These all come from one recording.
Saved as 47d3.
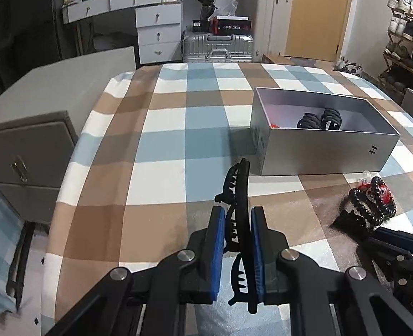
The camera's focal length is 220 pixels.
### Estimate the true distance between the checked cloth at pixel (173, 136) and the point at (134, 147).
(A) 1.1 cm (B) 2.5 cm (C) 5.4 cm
C

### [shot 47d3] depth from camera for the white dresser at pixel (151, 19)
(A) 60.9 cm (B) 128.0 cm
B

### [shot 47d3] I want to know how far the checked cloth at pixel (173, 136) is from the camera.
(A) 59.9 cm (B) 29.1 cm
B

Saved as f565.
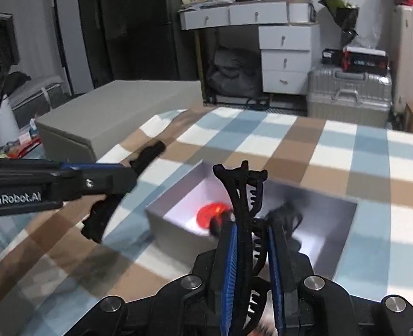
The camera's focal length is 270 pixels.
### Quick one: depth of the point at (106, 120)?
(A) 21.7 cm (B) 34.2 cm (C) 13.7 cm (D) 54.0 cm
D

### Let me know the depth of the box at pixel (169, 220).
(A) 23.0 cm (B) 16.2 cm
A

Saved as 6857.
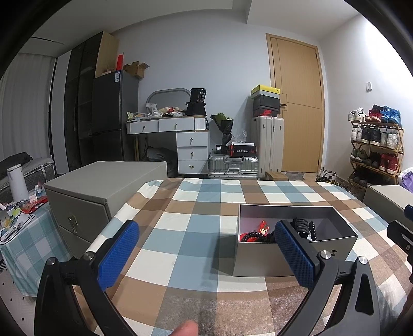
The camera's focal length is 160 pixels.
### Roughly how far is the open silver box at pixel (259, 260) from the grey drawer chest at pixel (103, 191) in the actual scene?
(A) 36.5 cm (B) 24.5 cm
A

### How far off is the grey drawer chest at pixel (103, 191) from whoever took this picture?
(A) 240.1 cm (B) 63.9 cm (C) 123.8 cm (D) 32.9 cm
D

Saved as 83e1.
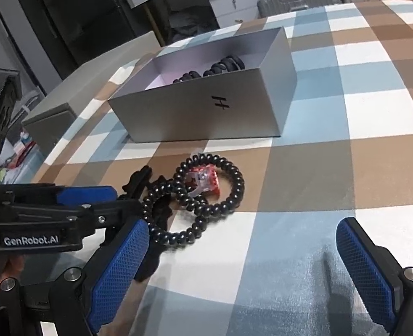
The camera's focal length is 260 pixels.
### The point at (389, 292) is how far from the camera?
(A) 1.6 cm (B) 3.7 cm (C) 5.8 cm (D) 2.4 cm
C

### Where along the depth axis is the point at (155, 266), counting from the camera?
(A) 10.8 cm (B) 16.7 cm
B

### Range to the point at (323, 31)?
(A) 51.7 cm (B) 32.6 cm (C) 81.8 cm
B

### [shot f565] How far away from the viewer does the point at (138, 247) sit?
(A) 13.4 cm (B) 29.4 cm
B

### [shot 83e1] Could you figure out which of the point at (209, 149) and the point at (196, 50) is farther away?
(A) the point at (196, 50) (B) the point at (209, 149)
A

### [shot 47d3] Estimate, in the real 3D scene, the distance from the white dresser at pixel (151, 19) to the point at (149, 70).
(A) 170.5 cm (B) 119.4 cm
B

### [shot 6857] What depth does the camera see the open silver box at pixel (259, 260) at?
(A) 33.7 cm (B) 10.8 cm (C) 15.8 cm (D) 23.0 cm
C

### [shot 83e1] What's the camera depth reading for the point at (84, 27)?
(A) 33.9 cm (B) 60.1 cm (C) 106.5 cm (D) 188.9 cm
D

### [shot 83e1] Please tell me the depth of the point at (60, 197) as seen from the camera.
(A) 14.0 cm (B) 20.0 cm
B

